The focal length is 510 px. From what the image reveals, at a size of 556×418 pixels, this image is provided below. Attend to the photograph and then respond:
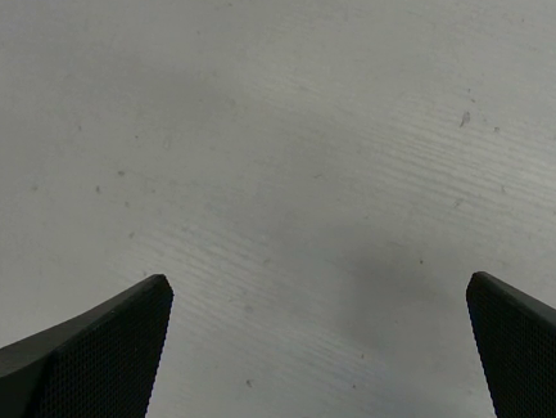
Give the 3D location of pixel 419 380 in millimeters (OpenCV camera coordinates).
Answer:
(65, 79, 226)

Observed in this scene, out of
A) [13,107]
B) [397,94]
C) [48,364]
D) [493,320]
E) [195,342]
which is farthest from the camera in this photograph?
[13,107]

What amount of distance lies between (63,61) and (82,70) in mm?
12

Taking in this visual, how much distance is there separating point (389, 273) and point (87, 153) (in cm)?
16.4

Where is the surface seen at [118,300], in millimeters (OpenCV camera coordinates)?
(-38, 22, 125)

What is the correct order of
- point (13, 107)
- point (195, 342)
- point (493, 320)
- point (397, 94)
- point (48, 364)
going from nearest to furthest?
point (48, 364) < point (493, 320) < point (397, 94) < point (195, 342) < point (13, 107)

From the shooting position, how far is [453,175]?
224mm

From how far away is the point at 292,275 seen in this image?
0.24 metres

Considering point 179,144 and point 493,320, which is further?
point 179,144

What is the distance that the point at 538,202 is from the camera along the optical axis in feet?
0.70

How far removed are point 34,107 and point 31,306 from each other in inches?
4.13

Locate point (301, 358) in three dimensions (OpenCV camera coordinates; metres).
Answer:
(0.011, 0.071, 0.240)

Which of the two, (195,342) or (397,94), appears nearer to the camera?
(397,94)

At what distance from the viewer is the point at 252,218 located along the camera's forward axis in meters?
0.25

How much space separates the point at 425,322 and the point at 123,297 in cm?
14.7

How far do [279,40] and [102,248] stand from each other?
137 mm

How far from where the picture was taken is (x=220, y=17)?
25.2 cm

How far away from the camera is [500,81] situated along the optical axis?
21.9cm

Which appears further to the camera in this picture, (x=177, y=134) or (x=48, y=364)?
(x=177, y=134)

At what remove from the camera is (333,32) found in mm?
238

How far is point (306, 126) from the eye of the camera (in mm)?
241

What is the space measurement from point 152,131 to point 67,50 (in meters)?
0.07

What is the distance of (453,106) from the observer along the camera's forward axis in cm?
22.4
